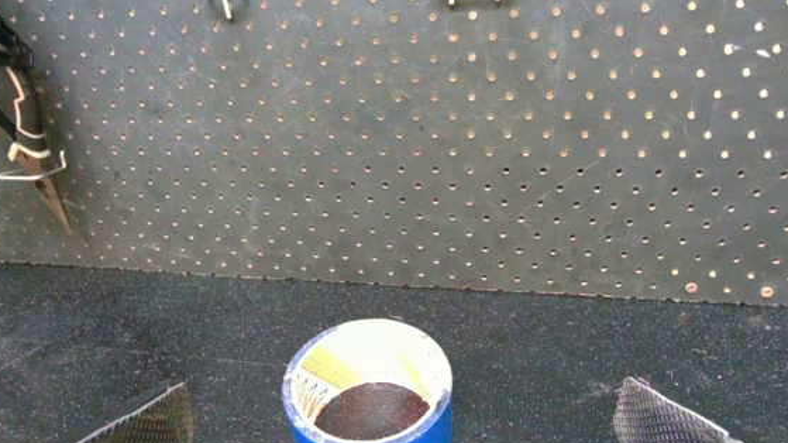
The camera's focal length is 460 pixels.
<question>Left/right offset of the pliers at (x=20, y=122) with respect to the end effector, in cm? A rough figure will do.</question>
<answer>30 left</answer>
<question>to reach the tape roll at (x=370, y=402) do the jaws go right?</question>
<answer>Nope</answer>
<question>Along the approach direction, how far must the gripper still advance to reach the tape roll at (x=370, y=402), in cm? A rough figure will do.</question>
<answer>14</answer>
